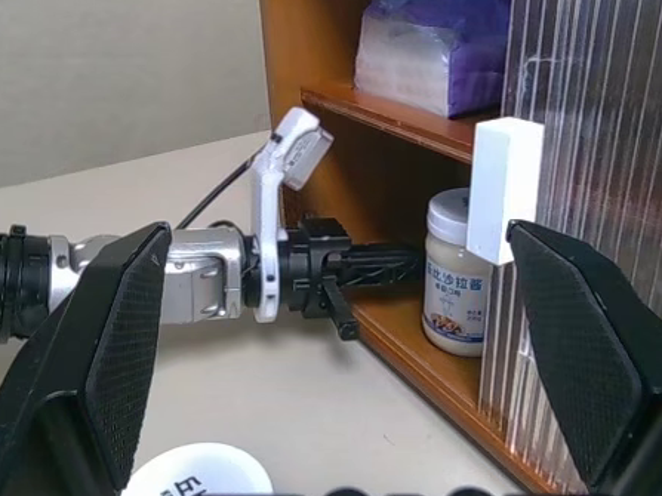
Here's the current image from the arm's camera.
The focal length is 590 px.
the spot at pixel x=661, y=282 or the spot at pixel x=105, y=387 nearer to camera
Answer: the spot at pixel x=105, y=387
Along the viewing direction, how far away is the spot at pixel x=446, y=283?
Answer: 33.4 cm
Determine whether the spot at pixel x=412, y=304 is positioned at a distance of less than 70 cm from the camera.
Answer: yes
